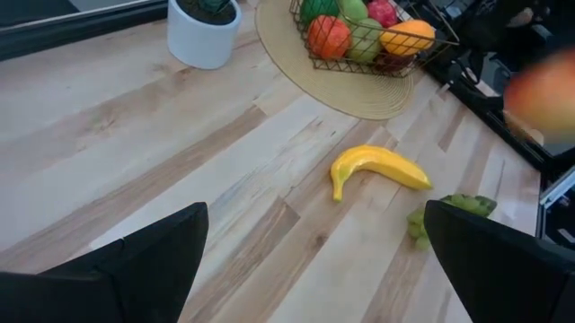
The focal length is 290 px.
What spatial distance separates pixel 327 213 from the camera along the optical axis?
0.39 metres

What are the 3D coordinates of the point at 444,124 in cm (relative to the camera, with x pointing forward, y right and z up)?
(62.5, 33.2, 8.7)

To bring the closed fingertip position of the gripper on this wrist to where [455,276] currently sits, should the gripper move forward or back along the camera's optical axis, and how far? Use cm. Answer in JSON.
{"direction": "back", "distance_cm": 2.0}

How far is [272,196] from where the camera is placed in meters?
0.37

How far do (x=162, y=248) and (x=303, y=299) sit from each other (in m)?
0.28

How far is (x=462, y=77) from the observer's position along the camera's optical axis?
71.3 cm

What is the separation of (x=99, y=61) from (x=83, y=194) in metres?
0.18

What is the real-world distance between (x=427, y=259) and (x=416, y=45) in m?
0.37

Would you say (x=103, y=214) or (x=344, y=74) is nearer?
(x=103, y=214)

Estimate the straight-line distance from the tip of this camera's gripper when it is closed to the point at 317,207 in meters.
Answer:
0.28

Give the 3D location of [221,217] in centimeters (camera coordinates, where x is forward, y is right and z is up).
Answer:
(33.1, -7.8, -6.0)

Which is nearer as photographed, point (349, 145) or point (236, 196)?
point (236, 196)

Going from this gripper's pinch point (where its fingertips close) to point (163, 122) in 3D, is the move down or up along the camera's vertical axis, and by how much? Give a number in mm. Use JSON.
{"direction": "up", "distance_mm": 71}

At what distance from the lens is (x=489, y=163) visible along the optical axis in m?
0.62

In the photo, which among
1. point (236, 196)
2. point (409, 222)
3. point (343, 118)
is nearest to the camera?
point (236, 196)

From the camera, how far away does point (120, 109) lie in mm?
345

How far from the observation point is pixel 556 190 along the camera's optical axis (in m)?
0.63

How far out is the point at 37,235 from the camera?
256 mm

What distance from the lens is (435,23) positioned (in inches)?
25.48

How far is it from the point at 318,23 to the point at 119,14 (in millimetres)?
315

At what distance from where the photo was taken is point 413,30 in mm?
517

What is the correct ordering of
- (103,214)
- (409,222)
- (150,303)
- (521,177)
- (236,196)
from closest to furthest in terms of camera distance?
(150,303), (103,214), (236,196), (409,222), (521,177)

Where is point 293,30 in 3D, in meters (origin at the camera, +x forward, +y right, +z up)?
(0.563, 0.006, 0.260)

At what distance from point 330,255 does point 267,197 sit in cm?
10.6

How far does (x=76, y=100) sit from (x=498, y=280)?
1.325 feet

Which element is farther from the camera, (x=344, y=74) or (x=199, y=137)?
(x=344, y=74)

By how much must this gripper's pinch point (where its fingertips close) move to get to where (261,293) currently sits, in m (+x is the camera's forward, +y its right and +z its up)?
(0.199, -0.040, -0.118)
